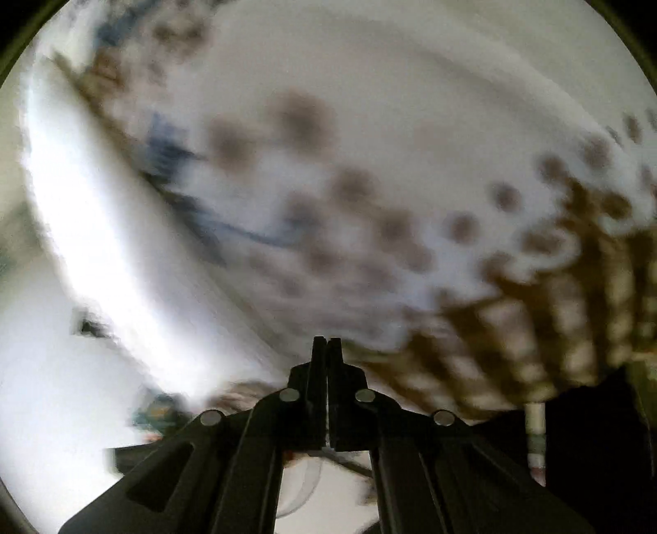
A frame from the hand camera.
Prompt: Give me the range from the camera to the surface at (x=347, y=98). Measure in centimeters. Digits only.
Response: 9.5

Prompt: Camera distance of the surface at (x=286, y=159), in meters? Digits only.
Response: 0.123

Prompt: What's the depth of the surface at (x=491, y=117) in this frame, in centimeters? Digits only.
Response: 7.7

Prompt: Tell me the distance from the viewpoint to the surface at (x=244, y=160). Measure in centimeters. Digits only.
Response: 13.2

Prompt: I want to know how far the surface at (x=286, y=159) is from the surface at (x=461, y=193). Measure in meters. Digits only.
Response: 0.092

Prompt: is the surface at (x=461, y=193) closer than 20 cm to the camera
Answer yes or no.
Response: Yes

